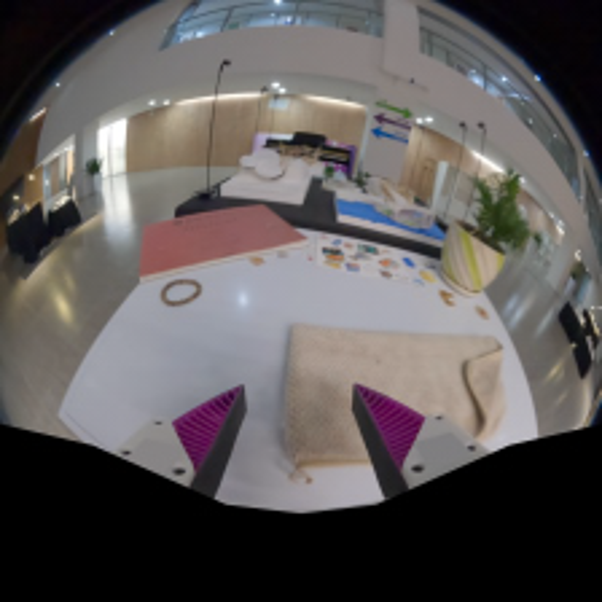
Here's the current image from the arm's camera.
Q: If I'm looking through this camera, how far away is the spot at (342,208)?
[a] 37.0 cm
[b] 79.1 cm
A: [b] 79.1 cm
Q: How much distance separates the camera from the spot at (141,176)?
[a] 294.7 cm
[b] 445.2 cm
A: [b] 445.2 cm
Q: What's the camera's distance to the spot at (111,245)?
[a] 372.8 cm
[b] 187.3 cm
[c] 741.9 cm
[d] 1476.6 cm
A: [b] 187.3 cm
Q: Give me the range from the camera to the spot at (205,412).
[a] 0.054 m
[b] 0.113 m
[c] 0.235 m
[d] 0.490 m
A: [b] 0.113 m
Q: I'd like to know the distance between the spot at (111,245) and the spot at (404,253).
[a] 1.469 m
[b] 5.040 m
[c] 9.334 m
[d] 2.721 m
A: [d] 2.721 m
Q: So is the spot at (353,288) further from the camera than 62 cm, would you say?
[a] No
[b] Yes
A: [a] No
